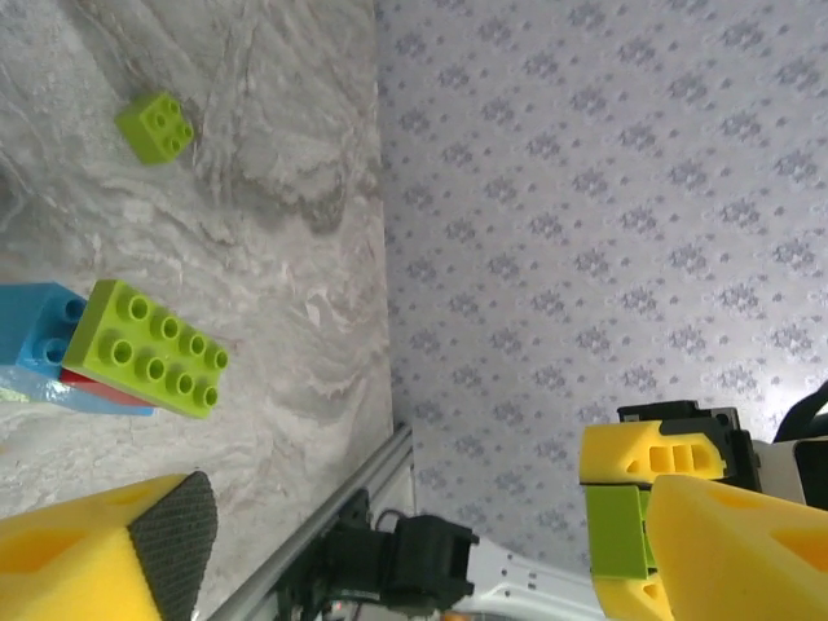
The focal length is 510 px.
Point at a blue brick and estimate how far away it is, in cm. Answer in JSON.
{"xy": [36, 330], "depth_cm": 17.1}
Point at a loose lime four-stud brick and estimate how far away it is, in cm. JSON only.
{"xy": [155, 126], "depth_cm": 29.2}
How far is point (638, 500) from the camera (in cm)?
18.5
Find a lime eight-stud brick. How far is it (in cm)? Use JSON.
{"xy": [145, 349], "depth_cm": 18.0}
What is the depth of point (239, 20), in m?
0.408
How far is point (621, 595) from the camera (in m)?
0.189
